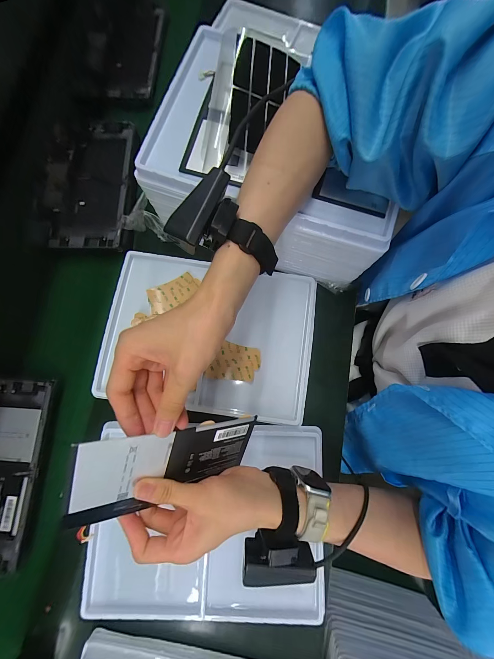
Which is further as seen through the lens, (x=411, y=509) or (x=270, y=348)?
(x=270, y=348)

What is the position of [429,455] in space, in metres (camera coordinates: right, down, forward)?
(0.168, 0.116, 0.217)

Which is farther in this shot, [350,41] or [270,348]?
[270,348]

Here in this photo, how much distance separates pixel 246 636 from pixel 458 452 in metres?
0.41

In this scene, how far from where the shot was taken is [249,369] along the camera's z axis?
38.2 cm

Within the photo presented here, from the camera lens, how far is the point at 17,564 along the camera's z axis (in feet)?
1.15

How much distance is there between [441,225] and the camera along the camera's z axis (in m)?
0.23

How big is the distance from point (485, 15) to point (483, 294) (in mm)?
186

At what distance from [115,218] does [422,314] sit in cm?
49.0

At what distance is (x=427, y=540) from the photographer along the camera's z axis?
0.25 m

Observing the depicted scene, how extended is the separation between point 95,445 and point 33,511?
0.30m

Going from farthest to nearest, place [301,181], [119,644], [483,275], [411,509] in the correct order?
[119,644]
[411,509]
[301,181]
[483,275]

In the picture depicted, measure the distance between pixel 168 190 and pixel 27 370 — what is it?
0.35 metres

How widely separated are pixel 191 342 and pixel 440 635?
70.3 cm

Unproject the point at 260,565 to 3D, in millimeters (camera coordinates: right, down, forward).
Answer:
(14, 224, 233)

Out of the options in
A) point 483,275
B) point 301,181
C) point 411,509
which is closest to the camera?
point 483,275

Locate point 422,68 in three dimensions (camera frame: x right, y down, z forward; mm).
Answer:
(131, -193, 175)

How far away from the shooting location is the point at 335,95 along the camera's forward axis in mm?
212

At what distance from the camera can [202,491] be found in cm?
23.3

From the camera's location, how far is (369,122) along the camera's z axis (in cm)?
21.1

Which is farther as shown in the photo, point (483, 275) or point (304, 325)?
point (304, 325)

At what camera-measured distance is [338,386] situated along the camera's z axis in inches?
15.55

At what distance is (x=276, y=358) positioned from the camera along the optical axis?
1.348 ft
